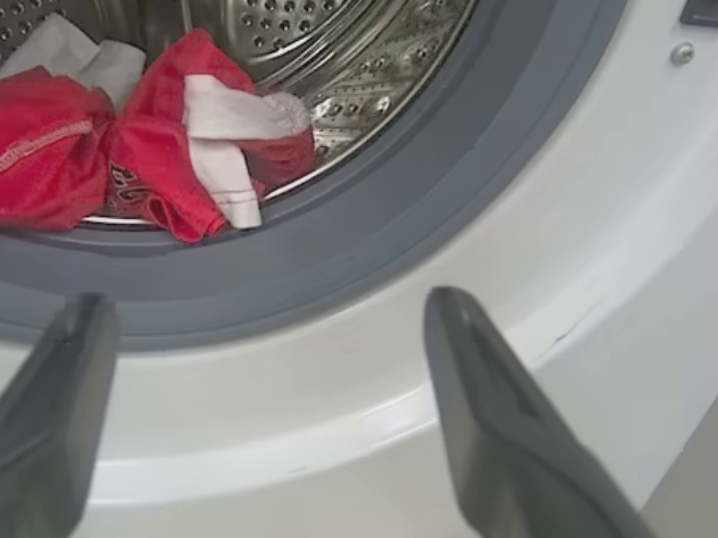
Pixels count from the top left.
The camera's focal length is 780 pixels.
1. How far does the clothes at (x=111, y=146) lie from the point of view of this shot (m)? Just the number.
0.376
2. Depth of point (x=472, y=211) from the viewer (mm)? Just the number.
322
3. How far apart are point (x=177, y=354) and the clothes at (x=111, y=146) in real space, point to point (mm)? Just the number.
115
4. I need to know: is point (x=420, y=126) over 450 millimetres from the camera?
No.
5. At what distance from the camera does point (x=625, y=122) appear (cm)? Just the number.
31.3
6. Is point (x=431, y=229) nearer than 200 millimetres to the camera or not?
No.
